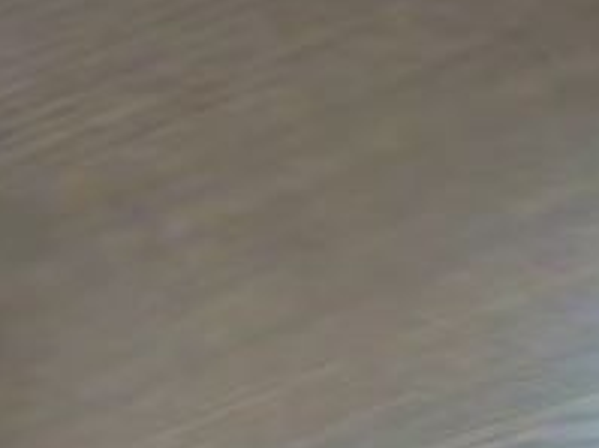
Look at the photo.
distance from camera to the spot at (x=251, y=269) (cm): 37
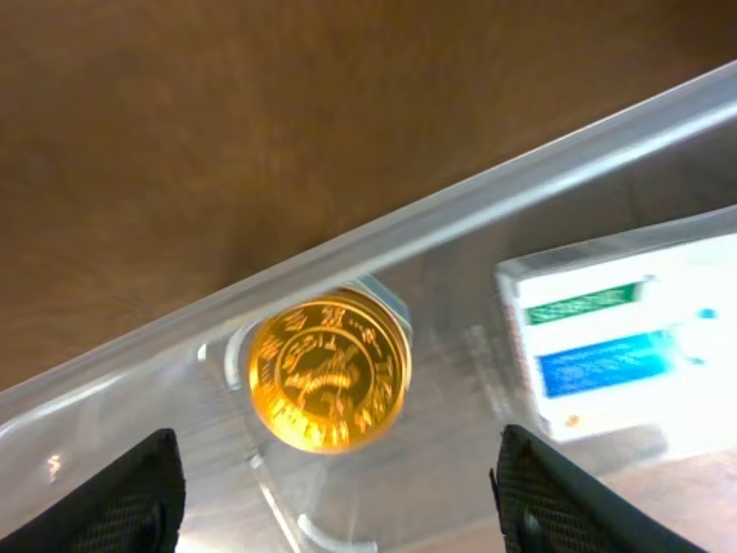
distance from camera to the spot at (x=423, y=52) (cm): 16
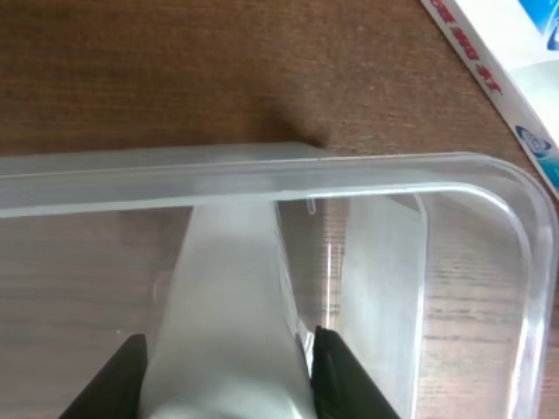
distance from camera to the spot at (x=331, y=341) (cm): 9
